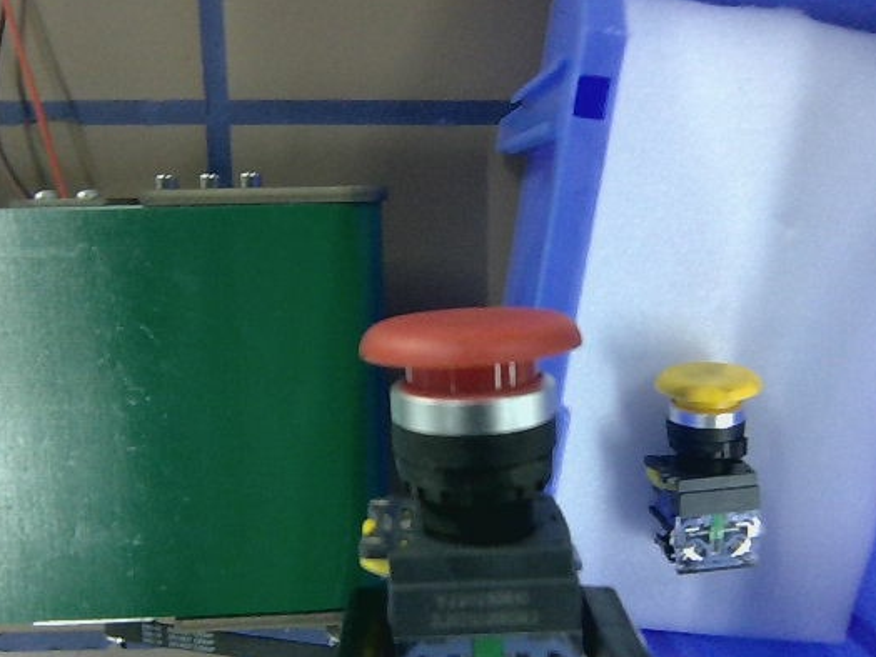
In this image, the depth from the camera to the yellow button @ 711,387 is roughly 29.0 centimetres.
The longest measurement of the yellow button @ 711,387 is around 3.8 centimetres.
